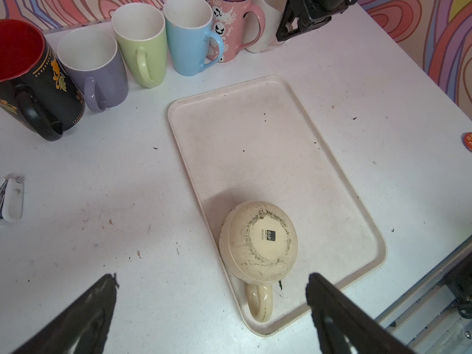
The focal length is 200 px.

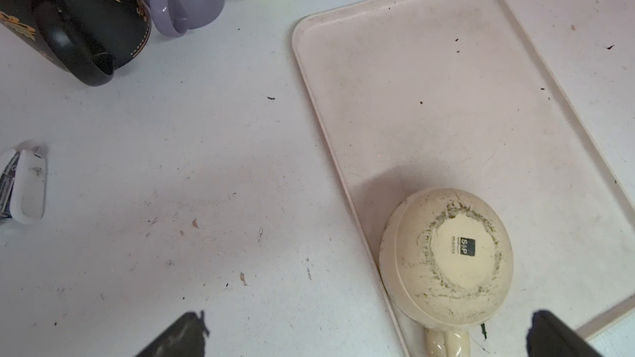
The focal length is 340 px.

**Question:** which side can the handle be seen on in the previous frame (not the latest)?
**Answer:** left

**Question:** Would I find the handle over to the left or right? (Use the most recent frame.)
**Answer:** left

